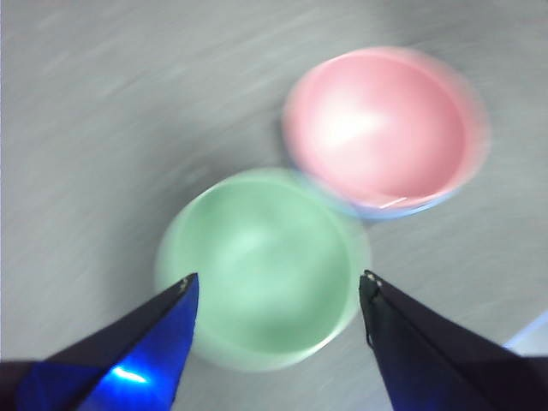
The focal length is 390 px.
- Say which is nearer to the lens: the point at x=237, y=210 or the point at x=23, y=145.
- The point at x=237, y=210.
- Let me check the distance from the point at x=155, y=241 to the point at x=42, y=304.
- 4.6 in.
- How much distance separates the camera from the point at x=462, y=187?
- 15.6 in.
